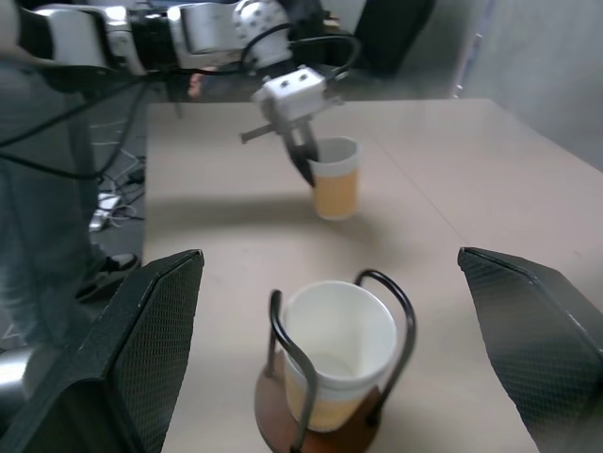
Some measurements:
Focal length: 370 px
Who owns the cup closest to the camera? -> Can't tell from the photo.
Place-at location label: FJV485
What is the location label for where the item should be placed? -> FJV485
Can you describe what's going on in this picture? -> A robot arm reaches its gripper to a white and tan cup on a pale table, while a similar cup sits in a wire holder in the foreground between two dark gripper fingers.
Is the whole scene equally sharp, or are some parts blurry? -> The image is somewhat soft overall, and the background looks blurrier than the nearer objects.
Check if the spot at pixel x=129, y=292 is closer to camera than the spot at pixel x=272, y=125. Reply YES or NO. -> YES
Distance of the paper cup near x=336, y=178 from the lens? Answer in meters. -> 0.442 m
Compute the depth of the spot at pixel x=227, y=269 in camera coordinates. Answer in meters. -> 0.397 m
